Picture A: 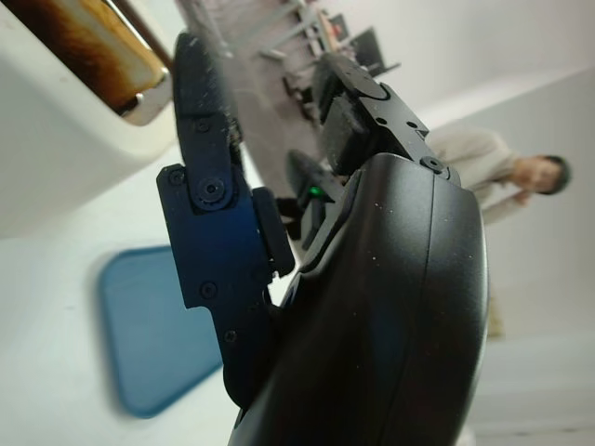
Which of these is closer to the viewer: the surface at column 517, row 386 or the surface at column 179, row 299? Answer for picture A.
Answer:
surface at column 179, row 299
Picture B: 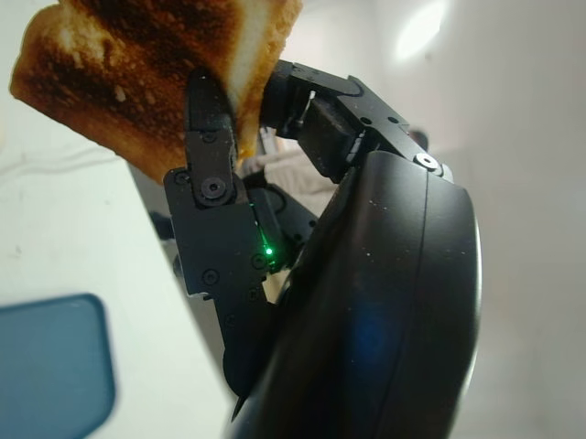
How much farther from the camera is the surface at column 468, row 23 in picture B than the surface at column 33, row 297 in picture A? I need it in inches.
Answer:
71.4
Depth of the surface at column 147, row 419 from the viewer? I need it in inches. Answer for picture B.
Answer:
17.3
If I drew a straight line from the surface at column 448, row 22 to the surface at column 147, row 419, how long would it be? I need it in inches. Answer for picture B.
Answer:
113.7
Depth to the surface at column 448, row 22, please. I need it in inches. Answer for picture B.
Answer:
83.1
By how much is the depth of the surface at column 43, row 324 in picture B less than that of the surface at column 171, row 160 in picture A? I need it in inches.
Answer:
3.5
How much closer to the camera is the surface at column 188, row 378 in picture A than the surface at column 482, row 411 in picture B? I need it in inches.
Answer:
85.9
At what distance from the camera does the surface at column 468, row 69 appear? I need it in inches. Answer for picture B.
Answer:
82.7
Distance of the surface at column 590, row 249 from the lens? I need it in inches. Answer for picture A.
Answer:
95.2
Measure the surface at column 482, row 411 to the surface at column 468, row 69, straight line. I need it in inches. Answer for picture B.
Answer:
117.6
